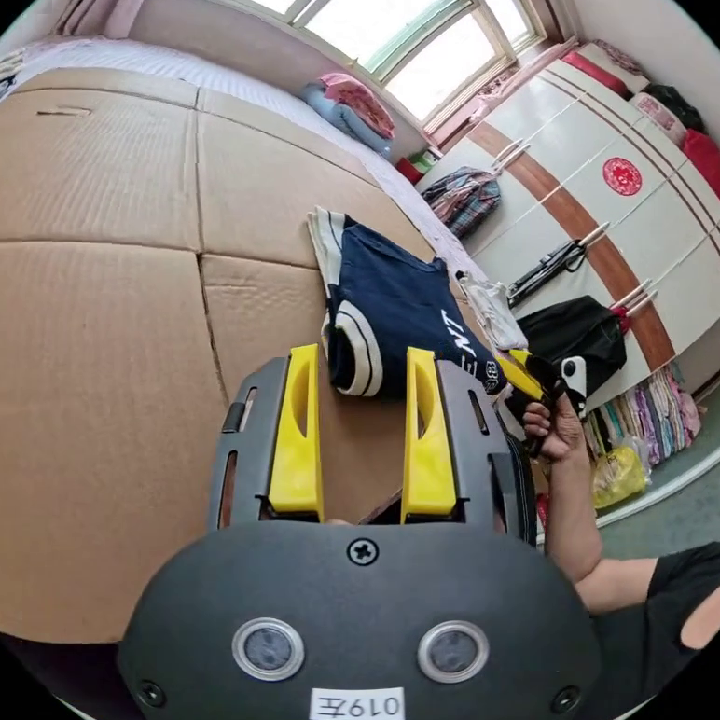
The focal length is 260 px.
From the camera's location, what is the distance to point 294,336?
228mm

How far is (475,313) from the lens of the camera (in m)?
0.729

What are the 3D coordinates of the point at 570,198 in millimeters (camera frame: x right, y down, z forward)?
(1727, -1290, 1468)

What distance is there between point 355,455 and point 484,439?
0.498ft

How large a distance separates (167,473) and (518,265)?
2424 mm

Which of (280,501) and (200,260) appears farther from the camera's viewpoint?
(200,260)

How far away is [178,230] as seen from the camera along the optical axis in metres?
0.189

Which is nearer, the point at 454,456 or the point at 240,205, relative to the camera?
the point at 454,456

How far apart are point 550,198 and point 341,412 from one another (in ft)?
8.244

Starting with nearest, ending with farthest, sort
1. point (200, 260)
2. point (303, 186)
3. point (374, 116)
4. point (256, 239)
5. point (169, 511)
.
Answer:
point (169, 511) < point (200, 260) < point (256, 239) < point (303, 186) < point (374, 116)

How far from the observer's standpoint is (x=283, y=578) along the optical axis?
0.136 ft

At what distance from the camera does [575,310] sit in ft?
4.933

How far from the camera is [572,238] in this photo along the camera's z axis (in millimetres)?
1529

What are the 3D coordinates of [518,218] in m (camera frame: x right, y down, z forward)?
(1.362, -1.191, 1.810)

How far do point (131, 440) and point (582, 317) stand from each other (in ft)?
7.300

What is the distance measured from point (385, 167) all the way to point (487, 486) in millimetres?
1914

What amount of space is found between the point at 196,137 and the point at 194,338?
0.388m

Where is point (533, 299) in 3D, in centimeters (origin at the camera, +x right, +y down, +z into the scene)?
(140.0, -47.2, 181.9)

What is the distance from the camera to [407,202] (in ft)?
3.812

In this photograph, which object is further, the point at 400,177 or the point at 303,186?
the point at 400,177

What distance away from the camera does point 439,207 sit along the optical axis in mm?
2030

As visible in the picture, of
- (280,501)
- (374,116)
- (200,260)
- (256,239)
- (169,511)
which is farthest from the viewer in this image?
(374,116)

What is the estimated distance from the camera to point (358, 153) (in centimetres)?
117.6
